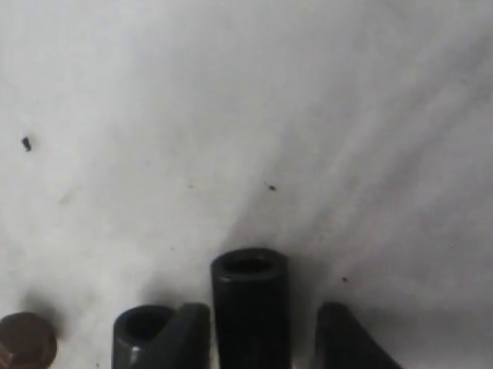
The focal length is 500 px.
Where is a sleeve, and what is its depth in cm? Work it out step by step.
Pixel: (252, 331)
Edges: (215, 331), (290, 327)
Apparent span = √((290 − 215)² + (331 − 327)²) = 75 px
Actual span ≈ 1.8 cm
Distance = focal length × actual span / apparent span = 500 × 1.8 / 75 = 12.0 cm
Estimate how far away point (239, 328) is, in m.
0.113
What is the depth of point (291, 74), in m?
0.109
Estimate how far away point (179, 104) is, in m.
0.119
